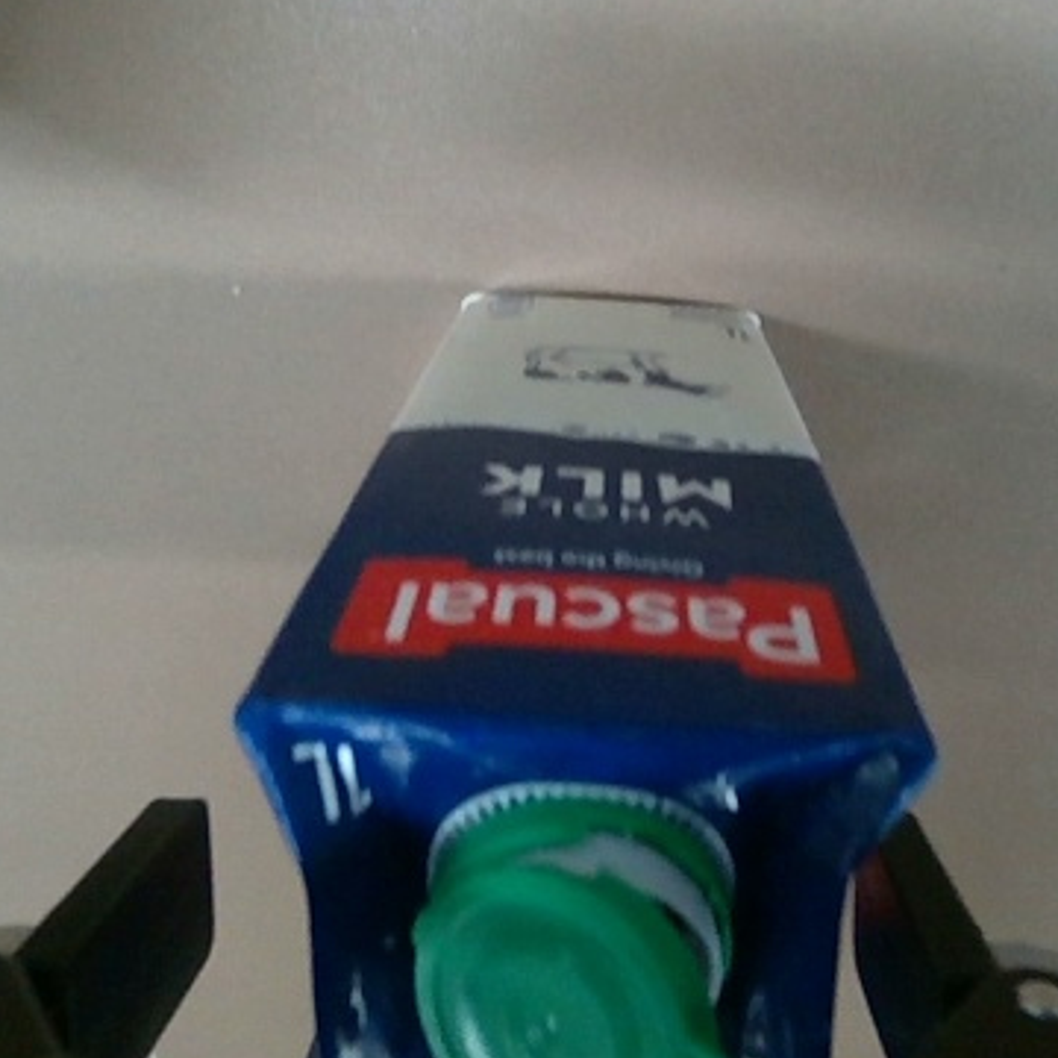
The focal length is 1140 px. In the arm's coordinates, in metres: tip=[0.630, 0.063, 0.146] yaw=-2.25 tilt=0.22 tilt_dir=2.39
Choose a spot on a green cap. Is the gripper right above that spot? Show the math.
Green cap: at (574, 938)
Spot straight below the gripper: (575, 508)
Error right in the picture ≈ 0.009 m
Error up in the picture ≈ 0.038 m (as if seen from straight overhead; perspective puts the point's pixel below the landing spot)
Picture right, in the arm's axes = (cos(yaw), sin(yaw)) = (cos(-2.25), sin(-2.25)) = (-0.628, -0.778)
Picture up, in the arm's axes = (-sin(yaw), cos(yaw)) = (0.778, -0.628)
Move = error right × picture right + error up × picture up = 0.009 × (-0.628, -0.778) + 0.038 × (0.778, -0.628) = (0.024, -0.031) m
New position = tip + move = (0.630, 0.063) + (0.024, -0.031) = (0.654, 0.032) m
Distance to move = √(0.024² + (-0.031)²) = 0.039 m
Lined up (within 0.02 m)? 0.039 ≥ 0.02, so no
